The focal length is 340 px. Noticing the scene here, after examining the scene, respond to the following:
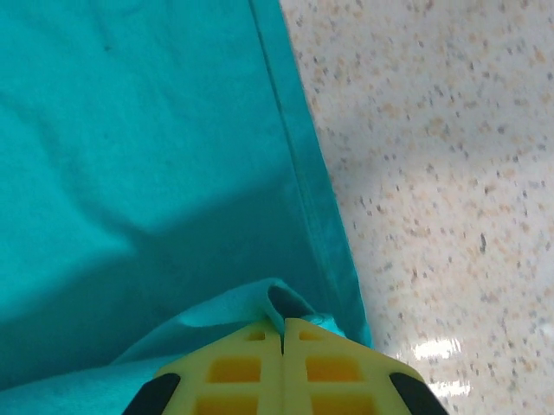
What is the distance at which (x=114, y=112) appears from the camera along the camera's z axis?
17.1 cm

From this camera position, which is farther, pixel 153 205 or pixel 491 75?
pixel 153 205

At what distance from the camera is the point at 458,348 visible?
0.154m

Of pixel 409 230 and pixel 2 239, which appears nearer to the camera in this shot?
pixel 409 230

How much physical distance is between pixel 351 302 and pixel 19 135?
0.643ft

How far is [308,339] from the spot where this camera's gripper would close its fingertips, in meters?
0.015

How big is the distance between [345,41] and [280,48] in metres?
0.029

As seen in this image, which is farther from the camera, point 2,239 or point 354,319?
point 2,239

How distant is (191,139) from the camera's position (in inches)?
6.49

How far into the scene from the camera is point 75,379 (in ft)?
0.547

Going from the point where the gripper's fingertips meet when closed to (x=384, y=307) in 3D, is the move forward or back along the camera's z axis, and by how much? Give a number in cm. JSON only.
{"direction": "forward", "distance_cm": 6.6}

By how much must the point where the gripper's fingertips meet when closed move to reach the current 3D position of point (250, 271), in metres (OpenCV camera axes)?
(-0.015, -0.005, 0.074)

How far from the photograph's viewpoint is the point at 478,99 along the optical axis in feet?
0.467

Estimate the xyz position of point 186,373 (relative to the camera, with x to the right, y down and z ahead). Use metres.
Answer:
(-0.018, 0.031, 0.064)

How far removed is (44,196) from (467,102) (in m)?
0.215

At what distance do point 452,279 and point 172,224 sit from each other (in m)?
0.135

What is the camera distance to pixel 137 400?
2.21 inches

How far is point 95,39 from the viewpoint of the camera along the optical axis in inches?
6.63

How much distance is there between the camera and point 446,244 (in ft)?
0.495

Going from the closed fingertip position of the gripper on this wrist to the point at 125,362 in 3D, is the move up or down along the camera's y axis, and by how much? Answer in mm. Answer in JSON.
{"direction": "down", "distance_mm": 43}

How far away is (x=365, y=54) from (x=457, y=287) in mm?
112

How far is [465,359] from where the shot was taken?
6.08 inches

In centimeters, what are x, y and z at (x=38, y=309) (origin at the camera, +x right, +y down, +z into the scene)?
(-13.6, 5.6, 19.0)

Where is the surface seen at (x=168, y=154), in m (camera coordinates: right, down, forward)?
(-0.054, -0.028, 0.168)

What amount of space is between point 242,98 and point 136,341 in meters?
0.138
